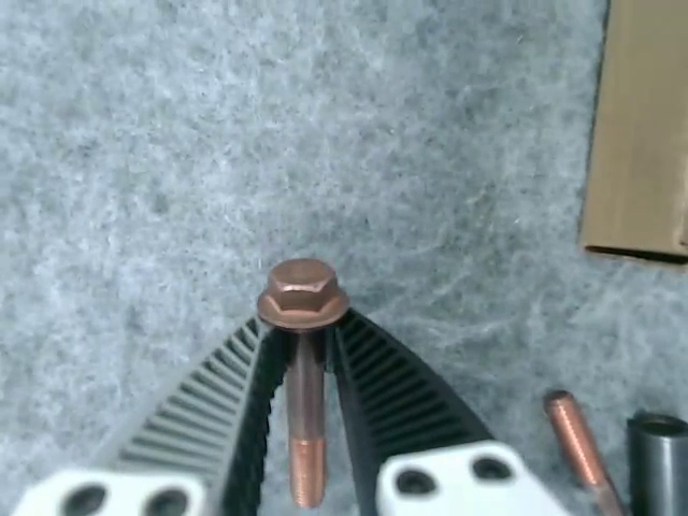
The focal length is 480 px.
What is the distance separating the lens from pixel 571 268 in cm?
14.3

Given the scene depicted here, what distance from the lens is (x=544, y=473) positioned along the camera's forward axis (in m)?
0.146

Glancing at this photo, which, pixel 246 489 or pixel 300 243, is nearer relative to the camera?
pixel 246 489

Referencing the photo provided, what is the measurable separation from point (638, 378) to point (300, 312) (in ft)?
0.354

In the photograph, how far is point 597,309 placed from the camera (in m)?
0.145

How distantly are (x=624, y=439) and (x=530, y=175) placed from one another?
0.084 meters

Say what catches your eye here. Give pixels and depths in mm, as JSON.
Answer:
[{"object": "copper bolt", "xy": [306, 399], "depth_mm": 121}]

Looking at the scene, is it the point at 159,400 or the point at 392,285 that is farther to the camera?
the point at 392,285

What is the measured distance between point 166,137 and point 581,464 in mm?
149

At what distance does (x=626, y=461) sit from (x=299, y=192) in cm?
12.7

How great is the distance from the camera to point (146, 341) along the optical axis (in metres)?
0.133

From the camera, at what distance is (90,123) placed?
13.0 centimetres

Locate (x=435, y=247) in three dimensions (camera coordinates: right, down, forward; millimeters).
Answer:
(27, -4, 139)

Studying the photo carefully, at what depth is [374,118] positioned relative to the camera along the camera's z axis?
5.36 inches

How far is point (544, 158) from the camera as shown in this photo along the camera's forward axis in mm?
141

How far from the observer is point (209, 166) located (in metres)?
0.132

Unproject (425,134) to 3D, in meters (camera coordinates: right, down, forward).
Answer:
(0.023, -0.036, 0.138)

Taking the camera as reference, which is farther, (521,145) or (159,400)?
(521,145)
